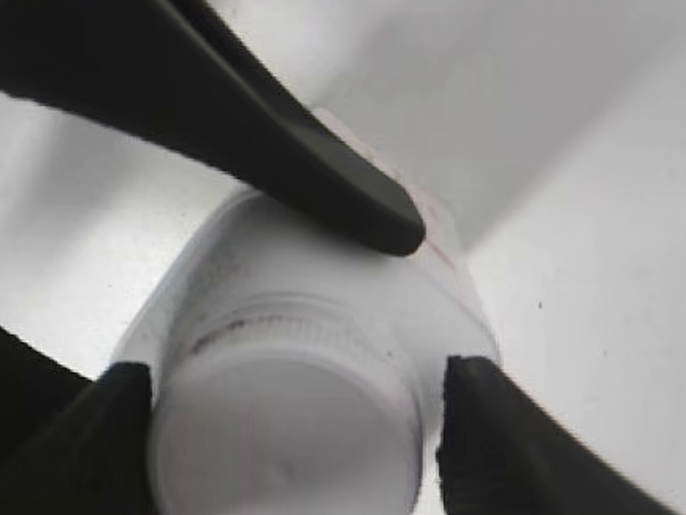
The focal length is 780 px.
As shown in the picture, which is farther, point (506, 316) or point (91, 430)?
point (506, 316)

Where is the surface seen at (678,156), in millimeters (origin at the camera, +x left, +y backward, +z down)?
(-87, -207, -26)

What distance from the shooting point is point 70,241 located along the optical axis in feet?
0.755

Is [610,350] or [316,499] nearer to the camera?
[316,499]

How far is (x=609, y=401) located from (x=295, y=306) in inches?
5.77

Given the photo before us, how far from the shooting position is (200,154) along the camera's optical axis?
103 millimetres

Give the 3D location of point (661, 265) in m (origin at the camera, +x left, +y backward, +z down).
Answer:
(-0.086, -0.216, 0.002)

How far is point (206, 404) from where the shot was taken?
0.105 meters

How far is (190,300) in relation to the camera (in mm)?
123

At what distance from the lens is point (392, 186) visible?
0.131 m

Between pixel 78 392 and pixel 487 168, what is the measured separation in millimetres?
122

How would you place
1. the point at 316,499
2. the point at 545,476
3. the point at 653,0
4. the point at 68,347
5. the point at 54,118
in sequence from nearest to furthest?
the point at 545,476
the point at 316,499
the point at 653,0
the point at 54,118
the point at 68,347

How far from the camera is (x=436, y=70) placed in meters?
0.207

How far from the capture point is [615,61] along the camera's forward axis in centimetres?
20.2

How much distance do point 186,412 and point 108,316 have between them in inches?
5.53

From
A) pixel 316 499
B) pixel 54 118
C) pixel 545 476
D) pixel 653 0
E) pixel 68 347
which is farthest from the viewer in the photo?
pixel 68 347

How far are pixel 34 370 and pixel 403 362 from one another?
7.4cm

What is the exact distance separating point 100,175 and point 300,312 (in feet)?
0.437

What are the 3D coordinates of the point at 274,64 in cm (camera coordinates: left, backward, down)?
(1.8, -21.0, -5.2)

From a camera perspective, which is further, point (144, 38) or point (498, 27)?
point (498, 27)

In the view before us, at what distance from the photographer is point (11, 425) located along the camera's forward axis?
0.132 metres

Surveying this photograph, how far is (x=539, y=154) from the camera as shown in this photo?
210mm

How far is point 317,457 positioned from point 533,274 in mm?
129
